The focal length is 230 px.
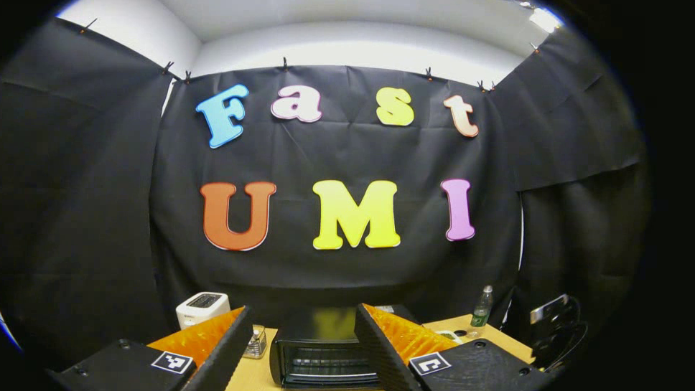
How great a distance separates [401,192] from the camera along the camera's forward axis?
859mm

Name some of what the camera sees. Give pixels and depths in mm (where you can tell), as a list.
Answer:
- white toaster (202, 308): 452 mm
- small glass container (256, 341)

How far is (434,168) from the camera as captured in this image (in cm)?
88.8

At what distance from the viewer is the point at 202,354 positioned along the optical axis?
0.061 metres

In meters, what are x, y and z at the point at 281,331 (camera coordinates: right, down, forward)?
(-0.120, 0.311, 0.370)

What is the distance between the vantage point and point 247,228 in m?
0.759

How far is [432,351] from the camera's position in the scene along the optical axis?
7.7cm

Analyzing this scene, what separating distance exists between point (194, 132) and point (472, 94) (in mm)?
1373

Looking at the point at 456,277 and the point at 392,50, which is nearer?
the point at 456,277

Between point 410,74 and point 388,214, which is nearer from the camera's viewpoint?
point 388,214

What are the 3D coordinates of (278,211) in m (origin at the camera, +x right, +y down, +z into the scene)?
(-0.241, 0.062, 0.779)

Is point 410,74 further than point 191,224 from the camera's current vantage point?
Yes

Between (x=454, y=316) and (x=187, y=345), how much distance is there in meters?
1.050

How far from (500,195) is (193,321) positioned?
123.6 cm

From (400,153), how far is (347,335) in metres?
0.751

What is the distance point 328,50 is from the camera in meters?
1.068

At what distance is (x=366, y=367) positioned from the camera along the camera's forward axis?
0.394 metres

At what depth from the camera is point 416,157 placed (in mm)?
899
